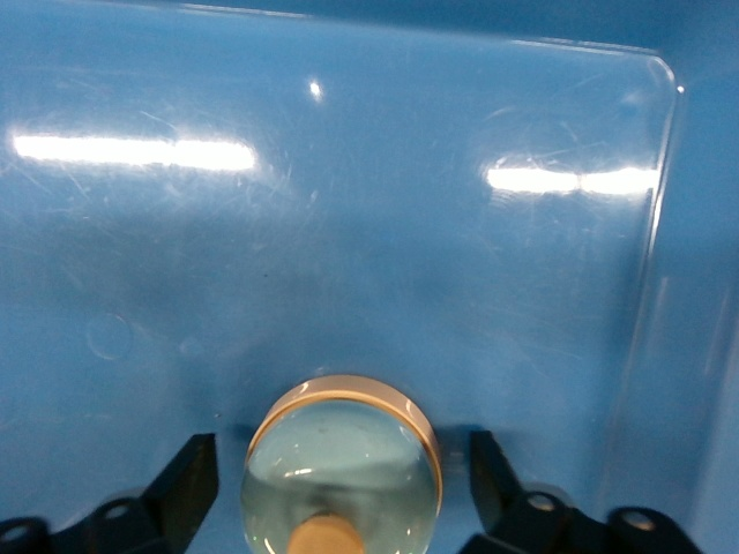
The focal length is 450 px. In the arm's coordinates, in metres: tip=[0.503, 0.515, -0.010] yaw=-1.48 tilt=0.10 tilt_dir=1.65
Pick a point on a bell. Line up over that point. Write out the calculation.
Bell: pixel (346, 433)
Spot straight below the gripper: (343, 441)
Gap right in the image ≈ 0.008 m
Gap up in the image ≈ 0.021 m
Image right, in the arm's axes = (cos(yaw), sin(yaw)) = (cos(-1.48), sin(-1.48)) = (0.091, -0.996)
Image up, in the arm's axes = (-sin(yaw), cos(yaw)) = (0.996, 0.091)
Move = gap right × image right + gap up × image up = 0.008 × (0.091, -0.996) + 0.021 × (0.996, 0.091) = (0.022, -0.006) m
New position = tip + move = (0.503, 0.515) + (0.022, -0.006) = (0.525, 0.509) m
Distance to move = √(0.022² + (-0.006)²) = 0.023 m
Lined up before moving (within 0.02 m)? 0.023 ≥ 0.02, so no
